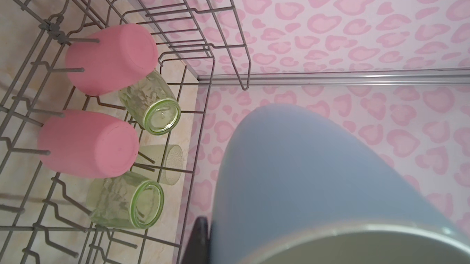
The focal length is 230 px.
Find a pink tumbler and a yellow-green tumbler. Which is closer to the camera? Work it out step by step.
Pink tumbler: at (111, 59), depth ~ 26.9 cm
Yellow-green tumbler: at (150, 106), depth ~ 35.1 cm
Compare the depths: 26.9 < 35.1
Closer to the camera: pink tumbler
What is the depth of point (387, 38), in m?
0.567
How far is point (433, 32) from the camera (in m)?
0.530
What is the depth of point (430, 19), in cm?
49.9
